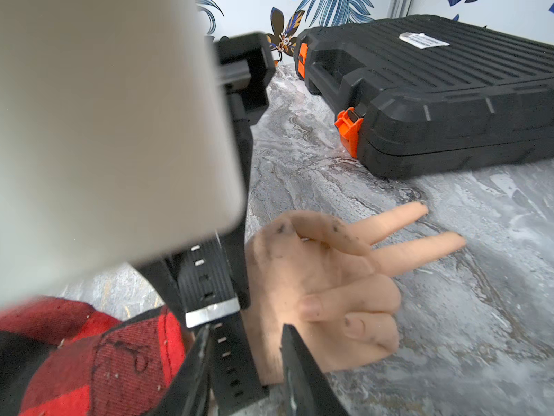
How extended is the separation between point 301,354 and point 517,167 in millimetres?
356

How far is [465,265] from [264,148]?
233 mm

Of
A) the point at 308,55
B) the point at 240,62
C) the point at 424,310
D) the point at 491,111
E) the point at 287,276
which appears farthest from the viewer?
the point at 308,55

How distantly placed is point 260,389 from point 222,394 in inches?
0.69

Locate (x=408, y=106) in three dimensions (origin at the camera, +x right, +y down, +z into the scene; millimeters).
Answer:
(121, -89, 233)

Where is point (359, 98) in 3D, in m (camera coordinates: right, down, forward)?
(0.096, -0.121, 0.288)

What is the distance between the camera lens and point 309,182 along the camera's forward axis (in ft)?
0.896

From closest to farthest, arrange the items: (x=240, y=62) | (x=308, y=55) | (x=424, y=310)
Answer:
(x=240, y=62) → (x=424, y=310) → (x=308, y=55)

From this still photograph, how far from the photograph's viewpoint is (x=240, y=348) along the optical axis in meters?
0.106

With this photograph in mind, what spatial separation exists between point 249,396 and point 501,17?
28.28 inches

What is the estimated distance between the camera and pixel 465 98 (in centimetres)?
23.6

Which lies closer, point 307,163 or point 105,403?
point 105,403

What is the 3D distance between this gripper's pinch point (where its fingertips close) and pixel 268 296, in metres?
0.031

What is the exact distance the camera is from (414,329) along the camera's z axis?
176mm

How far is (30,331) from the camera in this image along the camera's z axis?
13.3cm

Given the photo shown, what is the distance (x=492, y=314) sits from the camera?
0.612ft

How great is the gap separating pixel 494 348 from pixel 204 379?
0.193 m

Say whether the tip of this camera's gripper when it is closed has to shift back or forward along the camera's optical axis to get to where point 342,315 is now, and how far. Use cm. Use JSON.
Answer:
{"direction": "forward", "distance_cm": 2.6}

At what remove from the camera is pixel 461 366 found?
16.4 centimetres

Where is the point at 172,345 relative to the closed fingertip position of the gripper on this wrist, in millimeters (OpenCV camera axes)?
(-42, 17, 19)

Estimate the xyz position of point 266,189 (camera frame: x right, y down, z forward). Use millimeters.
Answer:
(-14, -20, 264)

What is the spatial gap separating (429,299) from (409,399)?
6.9 cm

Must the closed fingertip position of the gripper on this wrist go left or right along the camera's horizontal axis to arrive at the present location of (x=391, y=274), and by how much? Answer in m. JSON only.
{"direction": "right", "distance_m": 0.080}

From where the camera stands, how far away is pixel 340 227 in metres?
0.146

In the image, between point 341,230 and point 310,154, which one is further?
point 310,154

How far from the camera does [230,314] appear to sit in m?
0.102

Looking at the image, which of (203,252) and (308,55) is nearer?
(203,252)
